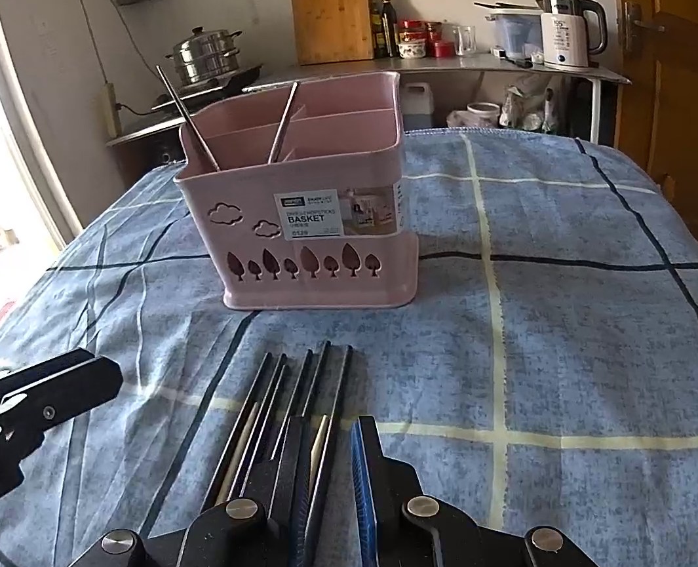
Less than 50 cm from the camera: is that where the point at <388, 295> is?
yes

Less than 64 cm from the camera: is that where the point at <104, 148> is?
no

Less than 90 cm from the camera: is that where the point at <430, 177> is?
yes

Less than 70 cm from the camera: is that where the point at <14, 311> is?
yes

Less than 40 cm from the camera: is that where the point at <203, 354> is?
yes

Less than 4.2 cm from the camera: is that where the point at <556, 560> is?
no

